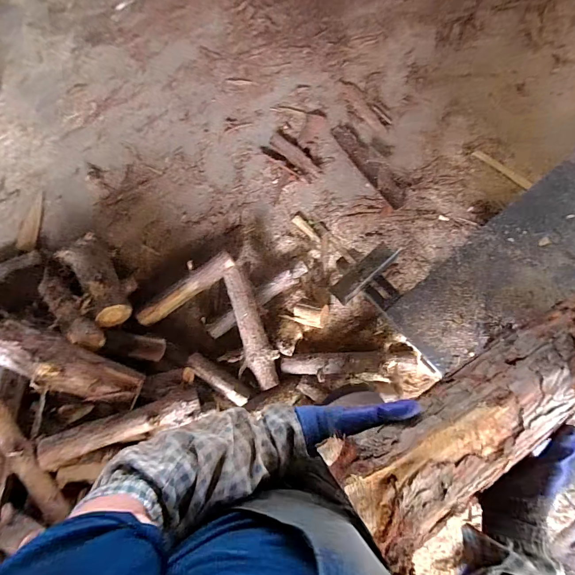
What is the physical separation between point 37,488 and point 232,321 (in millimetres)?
826

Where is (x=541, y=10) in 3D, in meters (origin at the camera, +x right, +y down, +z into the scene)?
(1.061, -1.155, 1.402)

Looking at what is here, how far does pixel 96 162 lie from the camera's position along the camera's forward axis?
173.3 centimetres

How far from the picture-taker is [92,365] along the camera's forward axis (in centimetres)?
119.2

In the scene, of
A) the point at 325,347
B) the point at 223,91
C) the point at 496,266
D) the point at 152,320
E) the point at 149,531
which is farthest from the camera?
the point at 223,91

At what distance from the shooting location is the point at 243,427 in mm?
425

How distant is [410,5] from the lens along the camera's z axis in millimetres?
1498

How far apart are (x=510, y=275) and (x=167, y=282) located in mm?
1343

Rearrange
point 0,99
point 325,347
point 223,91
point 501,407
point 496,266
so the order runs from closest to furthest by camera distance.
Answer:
point 501,407
point 496,266
point 325,347
point 223,91
point 0,99

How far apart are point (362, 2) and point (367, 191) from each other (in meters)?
0.891

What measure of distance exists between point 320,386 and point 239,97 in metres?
1.413

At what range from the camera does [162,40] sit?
1.739 metres

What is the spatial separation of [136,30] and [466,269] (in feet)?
6.782

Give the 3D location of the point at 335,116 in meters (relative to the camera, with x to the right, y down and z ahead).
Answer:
(0.221, -0.790, 1.547)

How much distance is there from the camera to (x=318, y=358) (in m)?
1.308

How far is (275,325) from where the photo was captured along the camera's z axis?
4.678ft

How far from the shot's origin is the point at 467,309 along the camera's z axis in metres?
0.641

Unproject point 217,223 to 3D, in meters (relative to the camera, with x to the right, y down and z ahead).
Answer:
(-0.331, -0.303, 1.595)

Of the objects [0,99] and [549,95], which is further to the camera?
[0,99]

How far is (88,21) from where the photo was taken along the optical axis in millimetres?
1815

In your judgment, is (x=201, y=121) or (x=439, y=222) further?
(x=201, y=121)

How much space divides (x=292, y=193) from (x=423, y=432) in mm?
1324

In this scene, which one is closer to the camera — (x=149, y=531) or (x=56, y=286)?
(x=149, y=531)
